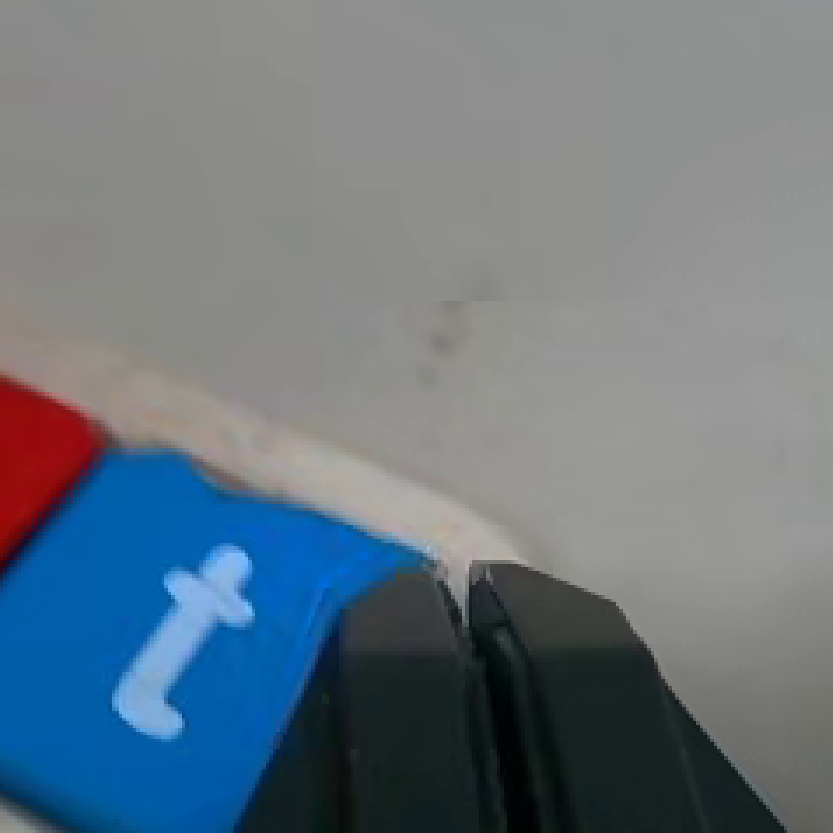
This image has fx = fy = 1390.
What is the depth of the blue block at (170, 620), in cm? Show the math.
Physical size ≈ 3.0 cm
Edge pixels: (42, 809), (255, 497)
Size in the image = √((255 − 42)² + (809 − 497)²) = 378 px
Depth = focal length × physical size ÷ size in the image = 1390 × 3.0 ÷ 378 = 11.0 cm
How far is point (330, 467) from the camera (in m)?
0.126
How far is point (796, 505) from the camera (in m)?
0.123
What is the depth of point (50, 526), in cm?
11.4
